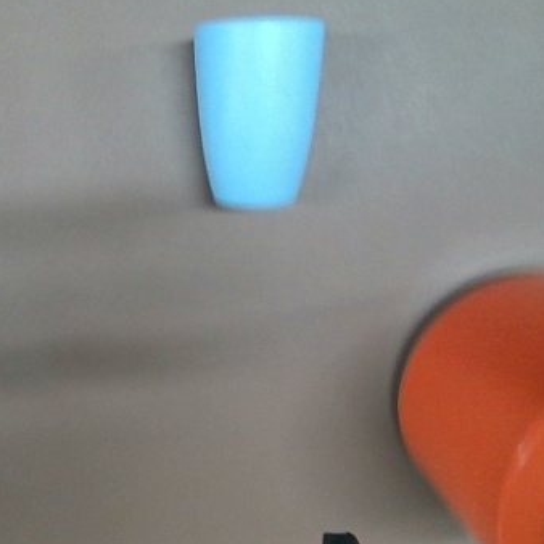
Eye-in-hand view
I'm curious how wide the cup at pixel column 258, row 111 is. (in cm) 7.2 cm
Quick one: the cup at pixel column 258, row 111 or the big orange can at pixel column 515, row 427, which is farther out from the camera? the cup
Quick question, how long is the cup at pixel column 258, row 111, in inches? 4.3 in
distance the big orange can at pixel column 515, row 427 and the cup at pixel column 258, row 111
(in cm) 21.8 cm
